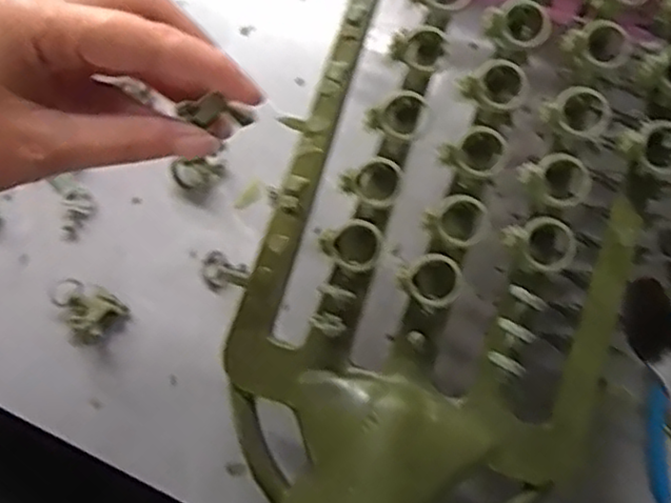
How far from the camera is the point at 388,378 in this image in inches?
12.75

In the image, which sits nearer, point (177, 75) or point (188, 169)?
point (177, 75)

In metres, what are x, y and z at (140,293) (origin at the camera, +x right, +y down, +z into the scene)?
(-0.107, 0.023, 0.412)

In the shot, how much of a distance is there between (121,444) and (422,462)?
0.579 ft

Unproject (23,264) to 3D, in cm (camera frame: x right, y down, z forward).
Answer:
(-17.5, 0.7, 43.0)

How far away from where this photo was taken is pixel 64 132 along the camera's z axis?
0.882 ft

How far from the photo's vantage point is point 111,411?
0.397 metres

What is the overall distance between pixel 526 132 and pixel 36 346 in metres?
0.298

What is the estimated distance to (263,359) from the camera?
1.122 ft

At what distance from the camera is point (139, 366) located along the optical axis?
40.3 centimetres

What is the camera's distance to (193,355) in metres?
0.399

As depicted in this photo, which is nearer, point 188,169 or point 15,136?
point 15,136

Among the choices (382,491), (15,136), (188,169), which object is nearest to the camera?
(15,136)

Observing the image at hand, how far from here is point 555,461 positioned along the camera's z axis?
0.993 feet

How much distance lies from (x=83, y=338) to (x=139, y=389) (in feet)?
0.142

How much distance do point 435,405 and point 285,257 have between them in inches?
4.10

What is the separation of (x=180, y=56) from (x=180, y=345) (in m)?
0.180

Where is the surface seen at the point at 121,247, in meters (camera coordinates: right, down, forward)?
(-0.120, -0.002, 0.422)

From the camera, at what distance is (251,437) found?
13.40 inches

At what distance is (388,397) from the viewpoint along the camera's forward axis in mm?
318

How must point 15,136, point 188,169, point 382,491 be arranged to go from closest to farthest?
point 15,136 → point 382,491 → point 188,169

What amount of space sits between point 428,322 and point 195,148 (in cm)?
13.3
